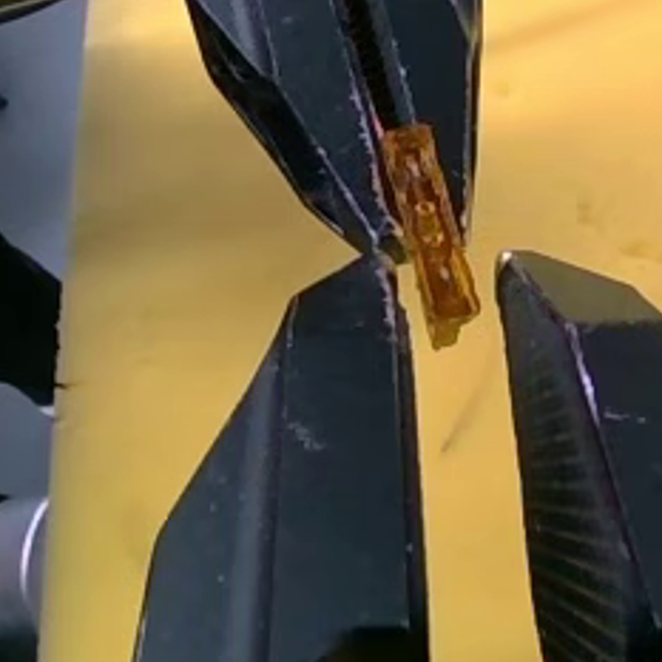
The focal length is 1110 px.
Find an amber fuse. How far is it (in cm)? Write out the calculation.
Position in the image: (424, 220)
Opposite edges: (399, 128), (459, 333)
Apparent size = √((459 - 399)² + (333 - 128)²) = 214 px
Actual size ≈ 2.0 cm
Depth = focal length · actual size / apparent size = 1110 · 2.0 / 214 = 10.4 cm
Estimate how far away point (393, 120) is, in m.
0.109
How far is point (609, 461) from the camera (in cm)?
6.7
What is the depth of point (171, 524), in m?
0.067
